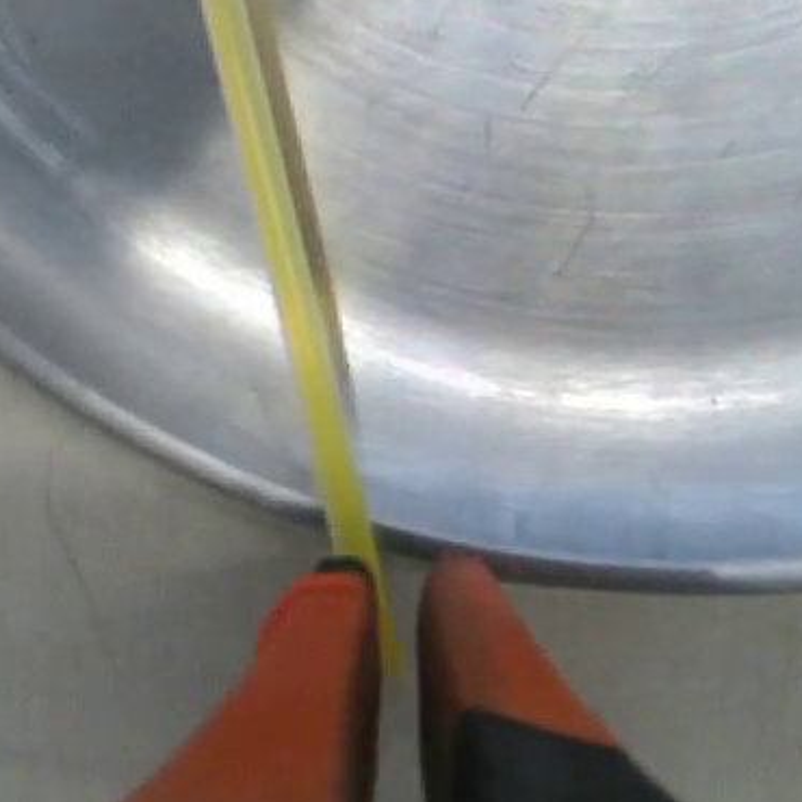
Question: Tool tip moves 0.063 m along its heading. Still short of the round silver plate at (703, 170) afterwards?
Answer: no

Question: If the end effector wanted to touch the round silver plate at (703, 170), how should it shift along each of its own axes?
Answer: right by 0.036 m, up by 0.047 m, forward by 0.027 m

